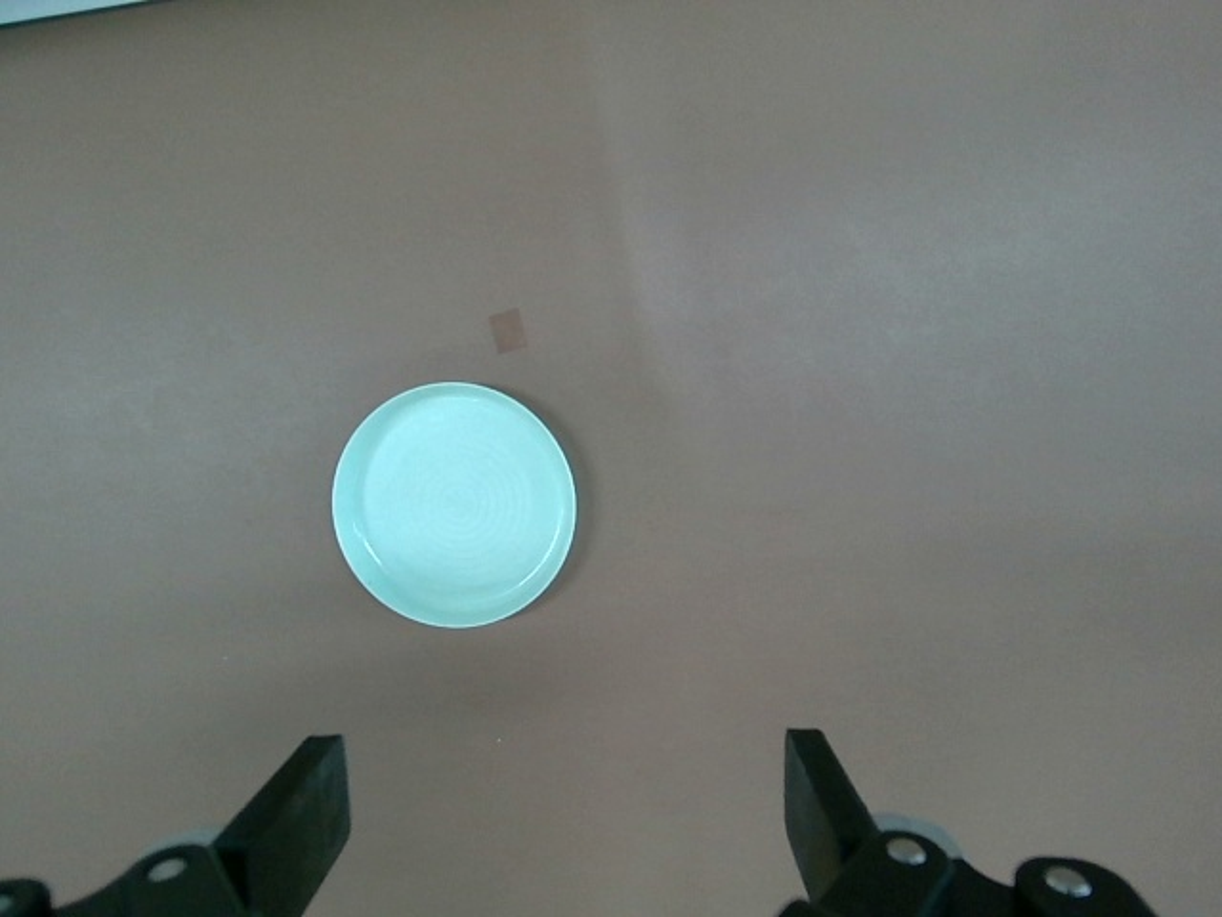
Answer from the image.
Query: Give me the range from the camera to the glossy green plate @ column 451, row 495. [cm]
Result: 56.7 cm.
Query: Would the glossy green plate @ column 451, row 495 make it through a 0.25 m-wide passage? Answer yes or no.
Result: Yes.
